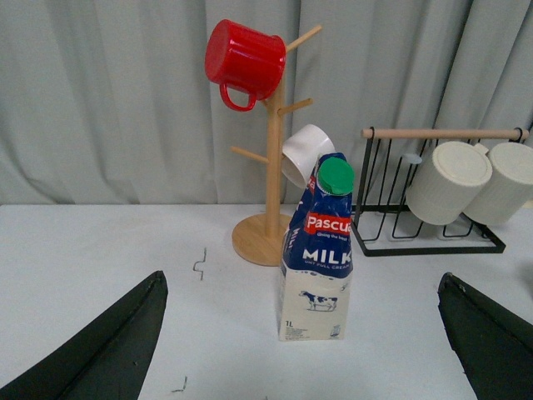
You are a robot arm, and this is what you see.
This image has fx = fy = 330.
**Question:** In a horizontally mirrored copy of this shot, the small white mug at pixel (x=448, y=179) sits on which side of the cup at pixel (x=245, y=58), right or left?
**Answer:** left

**Question:** Moving from the small white mug at pixel (x=448, y=179) to the cup at pixel (x=245, y=58), does the horizontal pixel coordinate increase?
**Answer:** no

